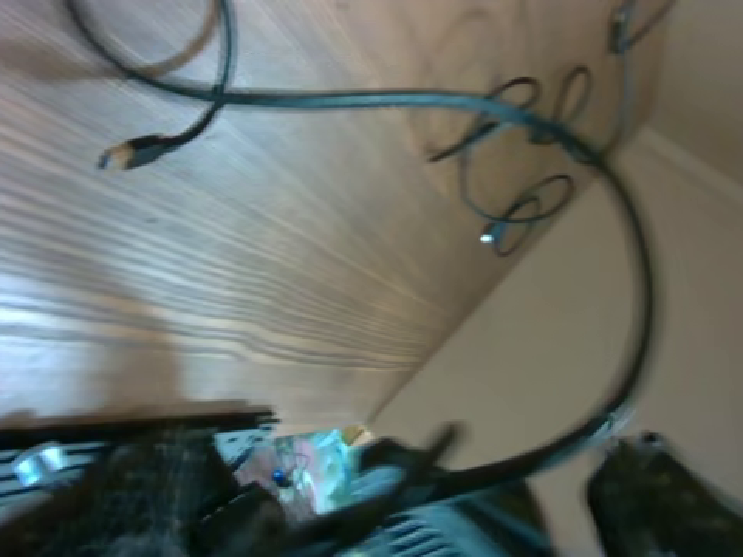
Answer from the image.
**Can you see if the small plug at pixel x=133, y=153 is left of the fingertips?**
Yes.

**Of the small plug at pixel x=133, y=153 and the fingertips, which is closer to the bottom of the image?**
The fingertips.

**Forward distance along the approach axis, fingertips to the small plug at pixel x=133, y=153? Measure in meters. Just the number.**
0.213

